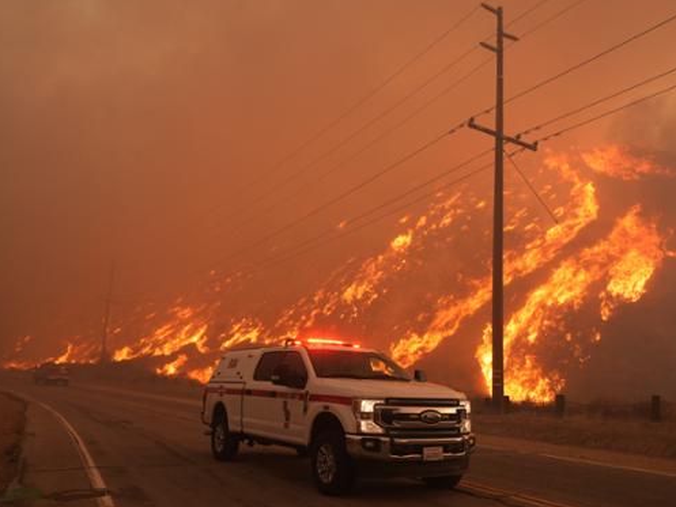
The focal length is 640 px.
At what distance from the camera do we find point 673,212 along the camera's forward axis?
58.4 meters

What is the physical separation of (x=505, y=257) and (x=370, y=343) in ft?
52.5

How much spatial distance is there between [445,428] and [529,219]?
61.1 m

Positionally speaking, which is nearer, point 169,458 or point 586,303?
point 169,458

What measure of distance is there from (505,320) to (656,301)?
11.7 meters

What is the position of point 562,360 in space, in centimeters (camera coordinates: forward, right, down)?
(4682, 1650, 791)

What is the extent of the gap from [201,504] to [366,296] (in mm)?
65984

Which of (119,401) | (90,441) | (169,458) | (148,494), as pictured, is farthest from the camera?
(119,401)

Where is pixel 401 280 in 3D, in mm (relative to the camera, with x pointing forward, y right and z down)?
(73213, 7348, 3138)

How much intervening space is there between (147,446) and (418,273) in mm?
58754

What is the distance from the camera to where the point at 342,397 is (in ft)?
30.7

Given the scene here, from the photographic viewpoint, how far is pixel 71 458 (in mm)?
13312

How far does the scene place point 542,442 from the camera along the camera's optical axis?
18.2 m

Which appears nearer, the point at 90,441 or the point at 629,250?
the point at 90,441

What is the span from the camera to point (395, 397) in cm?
920

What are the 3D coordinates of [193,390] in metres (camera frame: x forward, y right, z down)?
(47.83, -10.80, 10.31)

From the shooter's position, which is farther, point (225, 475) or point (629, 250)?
point (629, 250)

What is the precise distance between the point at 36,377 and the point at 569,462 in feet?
188

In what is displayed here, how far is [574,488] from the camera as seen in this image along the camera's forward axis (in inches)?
405

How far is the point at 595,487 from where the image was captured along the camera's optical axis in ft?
34.3

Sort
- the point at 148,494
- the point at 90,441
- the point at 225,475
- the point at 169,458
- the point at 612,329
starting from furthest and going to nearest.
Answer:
the point at 612,329 > the point at 90,441 > the point at 169,458 > the point at 225,475 > the point at 148,494

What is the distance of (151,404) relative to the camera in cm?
3228

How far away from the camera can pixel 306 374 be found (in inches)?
416
